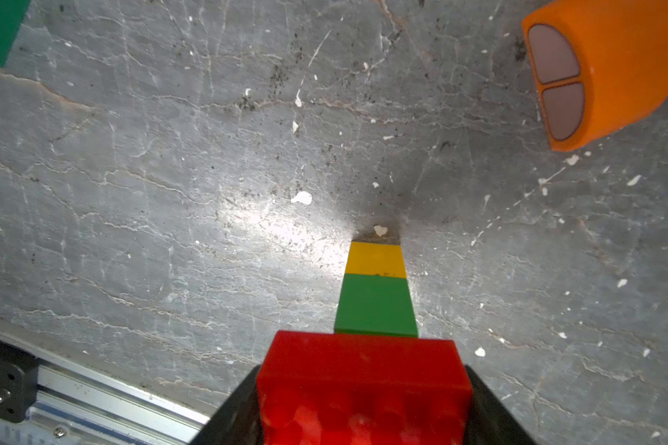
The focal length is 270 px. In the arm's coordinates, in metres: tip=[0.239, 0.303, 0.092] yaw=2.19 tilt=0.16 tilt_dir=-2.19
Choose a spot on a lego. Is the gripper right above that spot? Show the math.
Lego: pixel (372, 398)
Going straight down, the gripper lands at: (366, 378)
Error right in the picture ≈ 0.004 m
Error up in the picture ≈ 0.008 m (measured parallel to the ground, though from here the point appears below the landing spot)
Picture right, in the arm's axes = (cos(yaw), sin(yaw)) = (cos(2.19), sin(2.19)) = (-0.580, 0.814)
Picture up, in the arm's axes = (-sin(yaw), cos(yaw)) = (-0.814, -0.580)
Move = error right * picture right + error up * picture up = 0.004 * (-0.580, 0.814) + 0.008 * (-0.814, -0.580) = (-0.009, -0.001) m
New position = tip + move = (0.239, 0.303) + (-0.009, -0.001) = (0.230, 0.302) m
Length of the move = sqrt((-0.009)^2 + (-0.001)^2) = 0.009 m
Lined up (within 0.02 m)? 0.009 < 0.02, so yes
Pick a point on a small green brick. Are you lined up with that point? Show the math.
Small green brick: pixel (374, 310)
Going straight down, the gripper lands at: (366, 378)
Error right in the picture ≈ 0.003 m
Error up in the picture ≈ 0.013 m
Picture right, in the arm's axes = (cos(yaw), sin(yaw)) = (cos(2.19), sin(2.19)) = (-0.580, 0.814)
Picture up, in the arm's axes = (-sin(yaw), cos(yaw)) = (-0.814, -0.580)
Move = error right * picture right + error up * picture up = 0.003 * (-0.580, 0.814) + 0.013 * (-0.814, -0.580) = (-0.012, -0.005) m
New position = tip + move = (0.239, 0.303) + (-0.012, -0.005) = (0.227, 0.298) m
Length of the move = sqrt((-0.012)^2 + (-0.005)^2) = 0.013 m
Lined up (within 0.02 m)? 0.013 < 0.02, so yes
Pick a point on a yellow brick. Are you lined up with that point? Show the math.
Yellow brick: pixel (374, 259)
Going straight down, the gripper lands at: (366, 378)
Error right in the picture ≈ 0.002 m
Error up in the picture ≈ 0.016 m
Picture right, in the arm's axes = (cos(yaw), sin(yaw)) = (cos(2.19), sin(2.19)) = (-0.580, 0.814)
Picture up, in the arm's axes = (-sin(yaw), cos(yaw)) = (-0.814, -0.580)
Move = error right * picture right + error up * picture up = 0.002 * (-0.580, 0.814) + 0.016 * (-0.814, -0.580) = (-0.014, -0.008) m
New position = tip + move = (0.239, 0.303) + (-0.014, -0.008) = (0.225, 0.295) m
Length of the move = sqrt((-0.014)^2 + (-0.008)^2) = 0.016 m
Lined up (within 0.02 m)? 0.016 < 0.02, so yes
